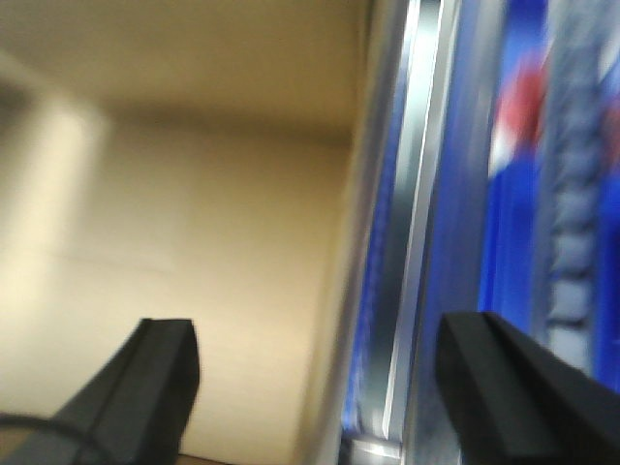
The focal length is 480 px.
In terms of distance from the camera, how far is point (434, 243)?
36.3 cm

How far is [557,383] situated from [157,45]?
305mm

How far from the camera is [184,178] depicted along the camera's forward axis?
39.8cm

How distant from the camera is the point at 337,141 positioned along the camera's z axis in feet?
1.283

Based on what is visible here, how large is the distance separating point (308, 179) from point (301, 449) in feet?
0.783

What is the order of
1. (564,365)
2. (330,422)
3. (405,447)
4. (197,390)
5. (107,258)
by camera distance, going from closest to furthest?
1. (564,365)
2. (197,390)
3. (330,422)
4. (405,447)
5. (107,258)

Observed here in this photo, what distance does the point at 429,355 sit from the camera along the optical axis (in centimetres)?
32.7

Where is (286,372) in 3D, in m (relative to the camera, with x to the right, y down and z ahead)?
(-0.016, 0.107, 0.332)

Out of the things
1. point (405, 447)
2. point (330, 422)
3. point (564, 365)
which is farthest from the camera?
point (405, 447)

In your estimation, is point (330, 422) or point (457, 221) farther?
point (457, 221)

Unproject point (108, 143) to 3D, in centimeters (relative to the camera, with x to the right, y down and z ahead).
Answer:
(-17.4, -6.3, 42.0)

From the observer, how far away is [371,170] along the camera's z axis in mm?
192

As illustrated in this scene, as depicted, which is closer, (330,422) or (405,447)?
(330,422)

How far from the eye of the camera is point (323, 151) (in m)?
0.391

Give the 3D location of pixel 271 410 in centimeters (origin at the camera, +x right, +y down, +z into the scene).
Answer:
(-2.5, 13.0, 32.4)

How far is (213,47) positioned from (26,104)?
0.222 m

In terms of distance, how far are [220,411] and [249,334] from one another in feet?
0.174

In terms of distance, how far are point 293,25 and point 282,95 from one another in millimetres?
78

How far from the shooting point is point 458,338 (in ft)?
0.339

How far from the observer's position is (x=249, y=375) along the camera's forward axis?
333 millimetres

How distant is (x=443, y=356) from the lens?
11.5 cm

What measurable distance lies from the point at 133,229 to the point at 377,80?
0.864 ft
